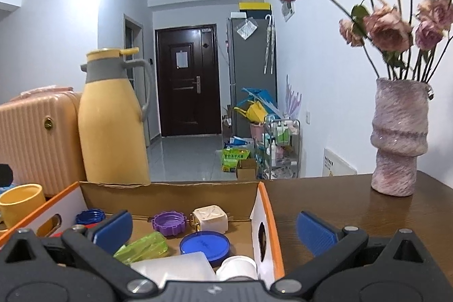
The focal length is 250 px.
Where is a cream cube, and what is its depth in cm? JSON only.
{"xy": [211, 218], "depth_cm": 35.7}
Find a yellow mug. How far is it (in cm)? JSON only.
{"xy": [17, 206], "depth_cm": 30.7}
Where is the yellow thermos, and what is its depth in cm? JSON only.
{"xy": [113, 125], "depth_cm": 44.9}
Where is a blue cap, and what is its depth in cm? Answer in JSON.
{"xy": [89, 216], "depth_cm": 39.1}
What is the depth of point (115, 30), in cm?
282.5
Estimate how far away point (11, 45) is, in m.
2.37
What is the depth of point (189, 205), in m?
0.41
